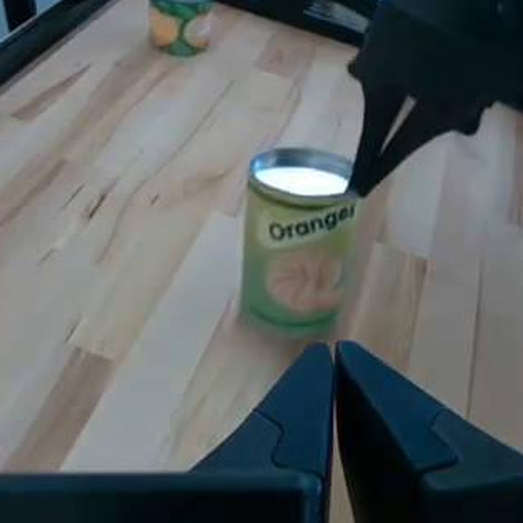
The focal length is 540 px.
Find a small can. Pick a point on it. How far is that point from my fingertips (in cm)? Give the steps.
Where the fingertips would meet: pixel (331, 366), depth ≈ 11.0 cm
Small can: pixel (300, 215), depth ≈ 29.4 cm
Ahead = object depth - fingertip depth = 29.4 - 11.0 = 18.4 cm
Right of the fingertips ≈ 0.0 cm
Down from the fingertips ≈ -5.0 cm
Straight-line distance = sqrt(ahead^2 + right^2 + down^2) = sqrt(18.4^2 + 0.0^2 + (-5.0)^2) = 19.1 cm
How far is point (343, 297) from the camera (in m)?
0.40
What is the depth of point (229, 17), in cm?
62.9
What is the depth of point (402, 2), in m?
0.22
